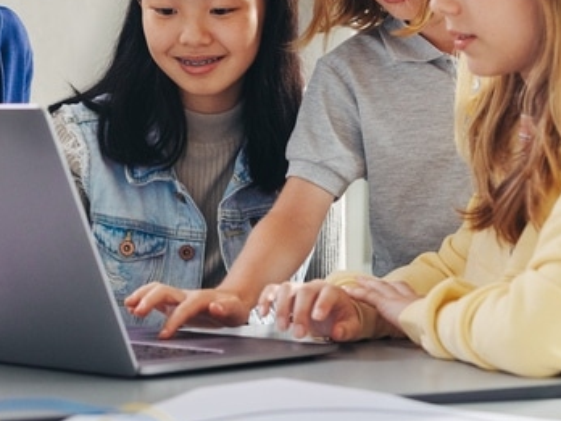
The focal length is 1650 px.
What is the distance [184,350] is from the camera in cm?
130

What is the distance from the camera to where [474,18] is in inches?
53.7

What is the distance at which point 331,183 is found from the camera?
66.8 inches

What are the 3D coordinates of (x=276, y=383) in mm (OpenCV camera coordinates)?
(-2, 117, 1120)

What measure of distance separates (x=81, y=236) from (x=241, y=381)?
0.51 ft

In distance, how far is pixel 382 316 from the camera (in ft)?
4.65

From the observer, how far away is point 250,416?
1.01 meters

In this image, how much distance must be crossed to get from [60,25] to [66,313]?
1.82 meters

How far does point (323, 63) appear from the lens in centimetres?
176

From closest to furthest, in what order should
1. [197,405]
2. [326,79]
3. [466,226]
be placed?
[197,405] < [466,226] < [326,79]

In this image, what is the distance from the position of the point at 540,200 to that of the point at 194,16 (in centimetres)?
58

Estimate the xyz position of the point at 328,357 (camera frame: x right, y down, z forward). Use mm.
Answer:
(38, 117, 1316)

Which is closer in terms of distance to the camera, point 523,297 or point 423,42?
point 523,297

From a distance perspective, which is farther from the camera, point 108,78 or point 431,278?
point 108,78

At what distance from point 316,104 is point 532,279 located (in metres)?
0.59

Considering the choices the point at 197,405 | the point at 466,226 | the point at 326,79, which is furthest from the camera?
the point at 326,79

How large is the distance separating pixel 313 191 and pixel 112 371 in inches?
21.3

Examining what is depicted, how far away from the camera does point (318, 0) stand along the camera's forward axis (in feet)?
5.90

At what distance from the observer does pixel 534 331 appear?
1.17 m

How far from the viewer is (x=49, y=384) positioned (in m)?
1.18

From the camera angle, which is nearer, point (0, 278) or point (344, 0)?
point (0, 278)

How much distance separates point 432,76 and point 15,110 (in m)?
0.74

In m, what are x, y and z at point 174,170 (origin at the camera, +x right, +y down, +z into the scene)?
(-0.11, -0.04, 1.80)
